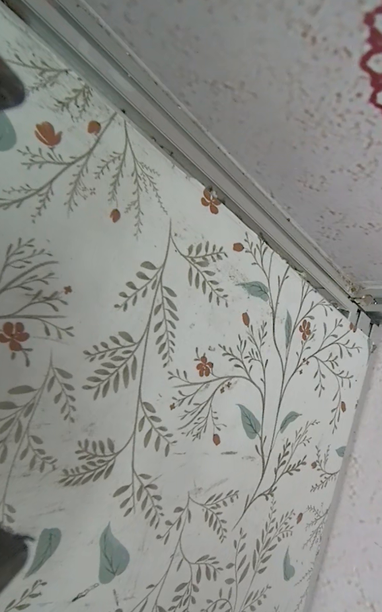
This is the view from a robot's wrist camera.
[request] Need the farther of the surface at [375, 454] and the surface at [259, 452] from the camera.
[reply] surface at [375, 454]
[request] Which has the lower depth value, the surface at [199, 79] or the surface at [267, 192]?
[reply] surface at [199, 79]
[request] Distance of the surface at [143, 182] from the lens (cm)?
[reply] 27.4
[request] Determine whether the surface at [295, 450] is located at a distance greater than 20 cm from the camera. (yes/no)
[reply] Yes.
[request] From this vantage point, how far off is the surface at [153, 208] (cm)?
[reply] 27.8
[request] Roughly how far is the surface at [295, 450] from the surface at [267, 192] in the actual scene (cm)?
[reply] 22.0
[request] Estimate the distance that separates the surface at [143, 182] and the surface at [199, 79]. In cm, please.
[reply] 8.8
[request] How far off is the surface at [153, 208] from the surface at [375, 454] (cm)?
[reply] 31.4
